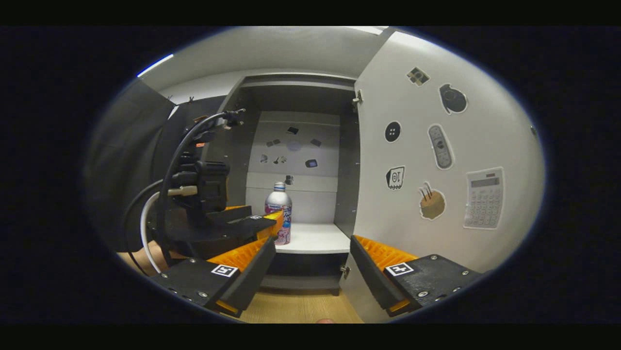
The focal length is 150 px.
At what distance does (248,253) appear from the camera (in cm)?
10.7

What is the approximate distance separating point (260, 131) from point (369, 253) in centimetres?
65.2

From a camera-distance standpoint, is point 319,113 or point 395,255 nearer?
point 395,255

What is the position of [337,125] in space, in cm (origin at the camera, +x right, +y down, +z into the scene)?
(12.3, -31.4, 60.8)

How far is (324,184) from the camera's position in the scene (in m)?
0.61

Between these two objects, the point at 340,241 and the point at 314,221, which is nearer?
the point at 340,241

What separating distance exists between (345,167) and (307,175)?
0.532 feet

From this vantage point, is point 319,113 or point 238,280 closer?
point 238,280

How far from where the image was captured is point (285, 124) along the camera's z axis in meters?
0.59

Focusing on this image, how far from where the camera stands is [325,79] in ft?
1.14

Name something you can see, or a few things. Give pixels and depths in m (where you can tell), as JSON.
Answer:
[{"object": "open door", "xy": [436, 160]}, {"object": "bottle", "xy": [278, 205], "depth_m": 0.364}]

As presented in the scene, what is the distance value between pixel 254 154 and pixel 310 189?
29.5 cm

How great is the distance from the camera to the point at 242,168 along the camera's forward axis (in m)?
0.51

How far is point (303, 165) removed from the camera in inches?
23.82

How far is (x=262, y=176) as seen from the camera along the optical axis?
59.4cm

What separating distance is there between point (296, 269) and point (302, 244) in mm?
203

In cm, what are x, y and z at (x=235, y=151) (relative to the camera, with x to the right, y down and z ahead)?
(-24.9, -12.9, 42.2)

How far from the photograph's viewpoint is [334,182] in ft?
2.02
